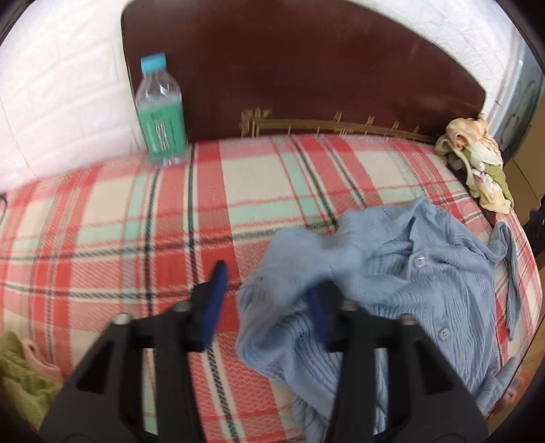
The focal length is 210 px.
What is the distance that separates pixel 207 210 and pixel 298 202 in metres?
0.10

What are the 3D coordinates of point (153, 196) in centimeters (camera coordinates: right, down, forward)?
(-13.2, -2.3, 22.4)

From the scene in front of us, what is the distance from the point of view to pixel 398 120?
324mm

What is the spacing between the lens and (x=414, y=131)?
0.35m

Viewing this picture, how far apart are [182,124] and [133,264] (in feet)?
0.60

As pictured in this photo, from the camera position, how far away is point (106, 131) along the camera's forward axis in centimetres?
24.8

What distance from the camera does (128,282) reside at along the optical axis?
0.16 meters

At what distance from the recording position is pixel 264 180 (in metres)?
0.25

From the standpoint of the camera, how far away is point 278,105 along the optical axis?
0.27 meters

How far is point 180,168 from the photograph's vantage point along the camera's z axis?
0.25 m

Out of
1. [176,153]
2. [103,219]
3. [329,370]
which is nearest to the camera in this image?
[329,370]

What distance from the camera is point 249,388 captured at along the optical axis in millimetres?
123

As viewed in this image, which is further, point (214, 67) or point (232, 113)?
point (232, 113)

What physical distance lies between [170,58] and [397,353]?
327 millimetres

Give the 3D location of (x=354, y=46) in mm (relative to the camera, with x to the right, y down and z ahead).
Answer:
(126, -238, 202)

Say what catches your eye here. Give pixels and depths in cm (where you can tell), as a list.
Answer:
- red plaid bed cover [136,218]: 20.4 cm
- water bottle [160,112]
- dark headboard [307,68]: 23.1 cm
- light blue knitted cardigan [409,273]

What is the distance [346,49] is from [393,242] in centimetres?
26.1

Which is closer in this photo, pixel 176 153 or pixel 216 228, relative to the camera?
pixel 216 228
